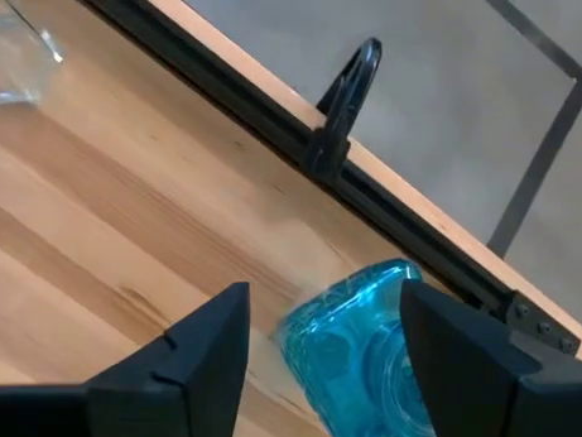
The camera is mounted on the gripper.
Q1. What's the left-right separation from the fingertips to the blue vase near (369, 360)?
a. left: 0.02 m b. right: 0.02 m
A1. b.

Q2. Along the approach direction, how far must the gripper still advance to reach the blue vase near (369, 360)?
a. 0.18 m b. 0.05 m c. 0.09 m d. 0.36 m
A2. b.

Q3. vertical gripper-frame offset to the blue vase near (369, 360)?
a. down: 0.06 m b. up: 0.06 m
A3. a.

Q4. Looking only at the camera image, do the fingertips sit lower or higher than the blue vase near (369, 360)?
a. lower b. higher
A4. b.

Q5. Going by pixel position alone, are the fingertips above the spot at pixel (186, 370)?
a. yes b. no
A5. a.

